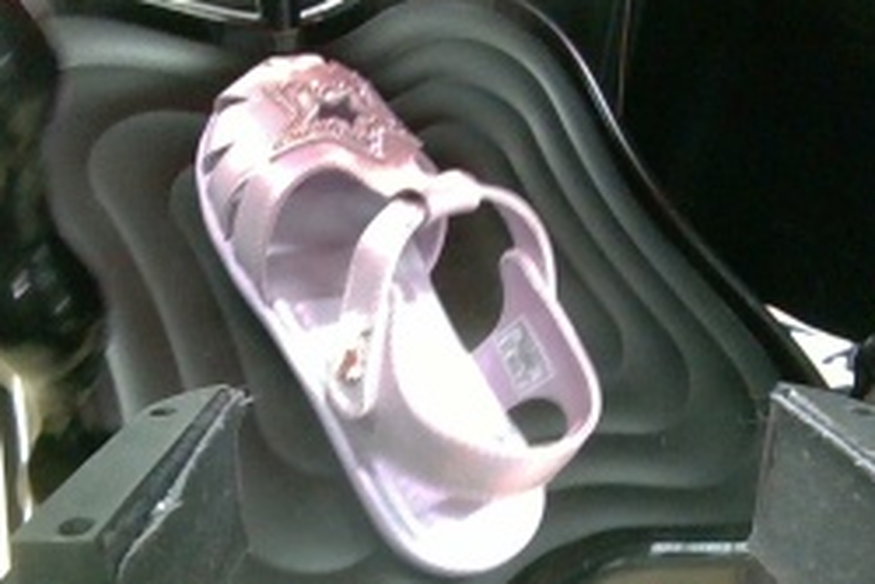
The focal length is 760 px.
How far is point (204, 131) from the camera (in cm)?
27.1
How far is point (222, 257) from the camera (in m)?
0.24
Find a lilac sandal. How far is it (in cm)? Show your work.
Position in the image: (330, 201)
Endpoints: (275, 61), (539, 514)
Span in pixels = √((539 - 275)² + (514 - 61)²) = 524 px
Real span ≈ 16.5 cm
Depth = focal length × real span / span in pixels = 760 × 16.5 / 524 = 23.9 cm
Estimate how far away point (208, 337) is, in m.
0.24
